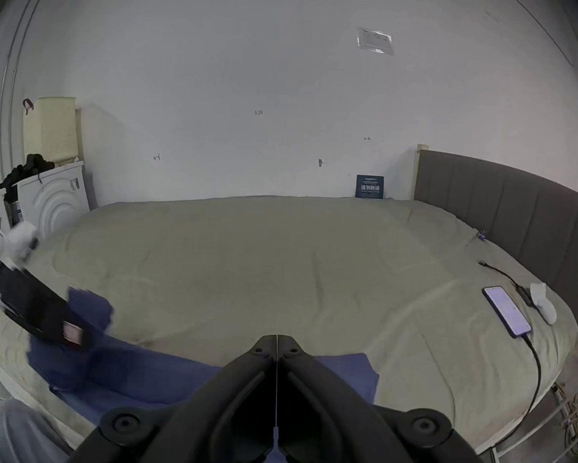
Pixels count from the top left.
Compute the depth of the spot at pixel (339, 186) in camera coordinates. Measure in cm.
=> 122.9 cm from the camera.
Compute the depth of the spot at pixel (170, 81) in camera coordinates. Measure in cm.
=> 95.1 cm from the camera.
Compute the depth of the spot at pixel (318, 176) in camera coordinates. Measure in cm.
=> 120.5 cm from the camera.
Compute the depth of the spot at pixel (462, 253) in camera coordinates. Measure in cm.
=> 52.2 cm from the camera.
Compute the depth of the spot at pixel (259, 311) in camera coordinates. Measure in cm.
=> 36.2 cm from the camera.
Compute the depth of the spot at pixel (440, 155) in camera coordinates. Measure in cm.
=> 88.0 cm from the camera.
